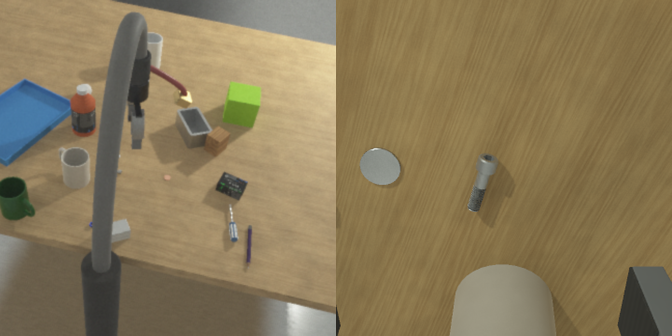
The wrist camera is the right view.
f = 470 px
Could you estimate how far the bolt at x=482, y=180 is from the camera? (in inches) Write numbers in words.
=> Eleven inches
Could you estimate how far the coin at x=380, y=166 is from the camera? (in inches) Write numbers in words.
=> Eleven inches
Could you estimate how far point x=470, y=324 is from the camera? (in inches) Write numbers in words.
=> Eleven inches
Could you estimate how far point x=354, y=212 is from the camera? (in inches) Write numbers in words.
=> Twelve inches
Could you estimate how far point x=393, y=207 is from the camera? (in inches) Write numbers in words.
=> Twelve inches
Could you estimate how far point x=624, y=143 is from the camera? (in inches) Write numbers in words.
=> Eleven inches
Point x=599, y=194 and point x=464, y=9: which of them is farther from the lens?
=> Point x=599, y=194
